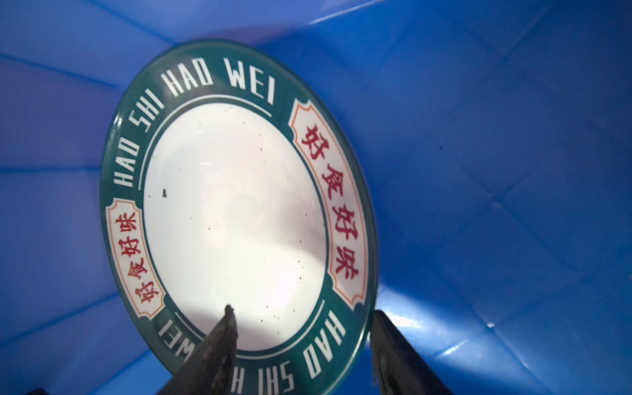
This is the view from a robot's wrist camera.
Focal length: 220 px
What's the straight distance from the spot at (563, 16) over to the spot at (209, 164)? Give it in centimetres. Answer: 16
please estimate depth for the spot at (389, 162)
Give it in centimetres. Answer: 10
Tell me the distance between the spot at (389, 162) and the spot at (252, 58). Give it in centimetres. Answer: 8
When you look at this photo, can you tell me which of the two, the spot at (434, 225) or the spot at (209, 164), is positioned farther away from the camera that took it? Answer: spot at (209, 164)
